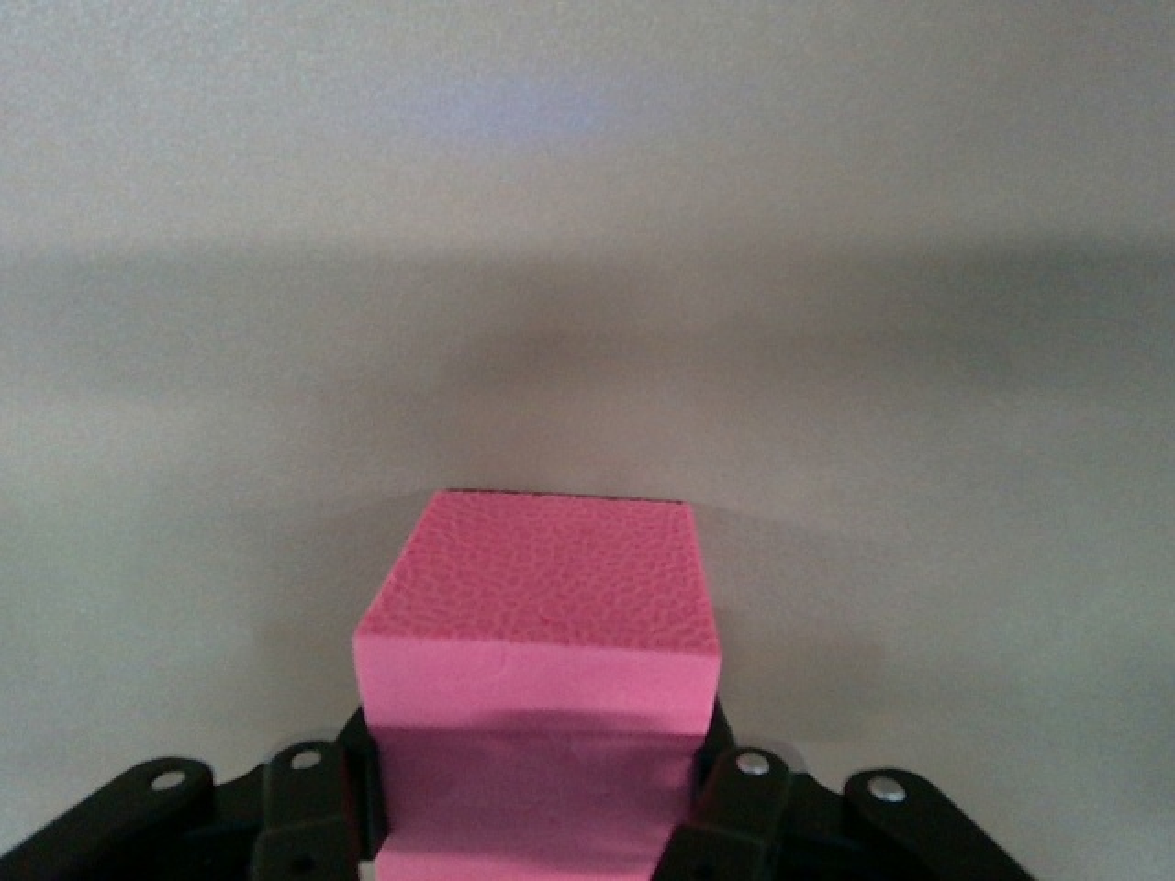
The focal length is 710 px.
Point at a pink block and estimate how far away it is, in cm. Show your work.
Location: (537, 641)
Edges: (360, 686), (715, 686)
Size in the image = 715 - 360 = 355 px
Physical size ≈ 5.9 cm
Depth = focal length * physical size / size in the image = 710 * 5.9 / 355 = 11.8 cm
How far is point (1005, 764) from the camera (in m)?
0.20
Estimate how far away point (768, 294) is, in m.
0.15
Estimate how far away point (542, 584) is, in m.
0.13
